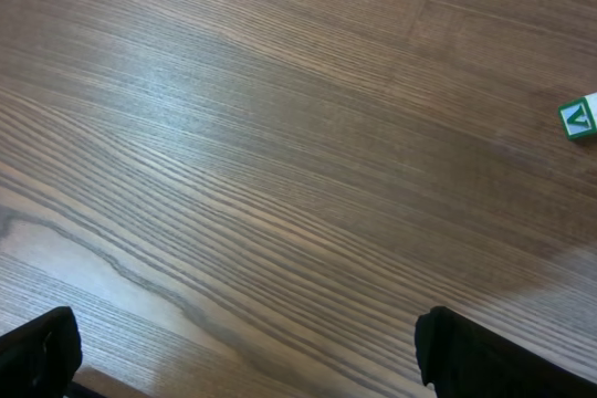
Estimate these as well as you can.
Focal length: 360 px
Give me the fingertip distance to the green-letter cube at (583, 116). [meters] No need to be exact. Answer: Around 0.34 meters, I'd say.
